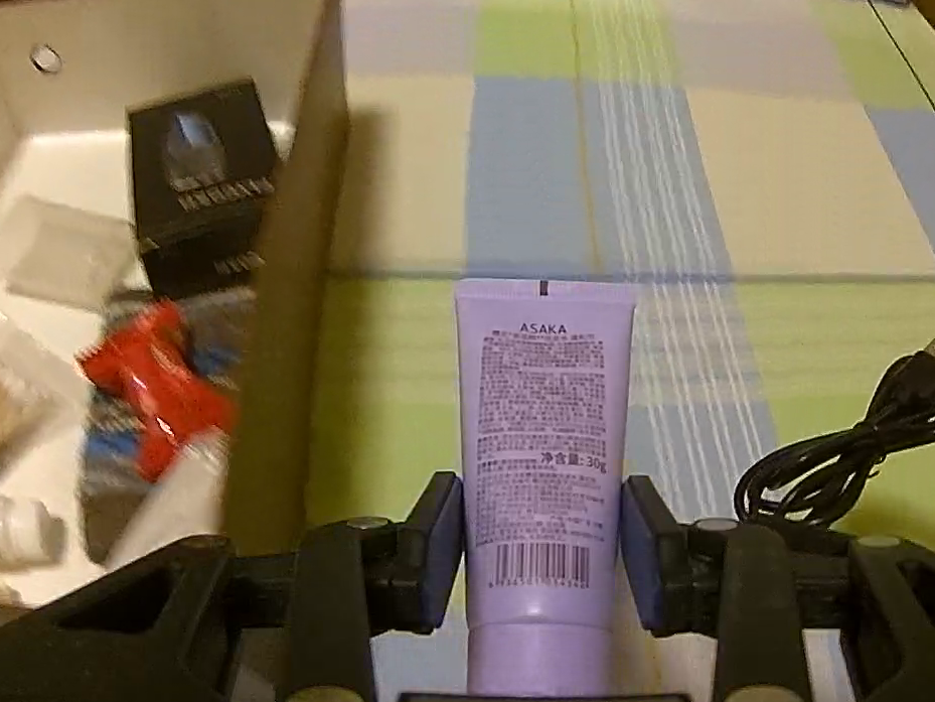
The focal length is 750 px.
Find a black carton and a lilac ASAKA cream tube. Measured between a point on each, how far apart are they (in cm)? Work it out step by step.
Black carton: pixel (203, 184), depth ≈ 32.3 cm
Lilac ASAKA cream tube: pixel (542, 436), depth ≈ 15.0 cm
Offset across the image ≈ 18.0 cm
Depth offset = 32.3 - 15.0 = 17.3 cm
Distance = √(offset across the image² + depth offset²) = √(18.0² + 17.3²) = 25.0 cm
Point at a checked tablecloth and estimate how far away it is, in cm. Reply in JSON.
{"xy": [817, 154], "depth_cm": 47.1}
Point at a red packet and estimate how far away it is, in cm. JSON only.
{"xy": [158, 386], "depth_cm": 26.9}
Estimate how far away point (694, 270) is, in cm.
39.6
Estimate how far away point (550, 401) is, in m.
0.154
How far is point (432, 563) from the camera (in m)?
0.108
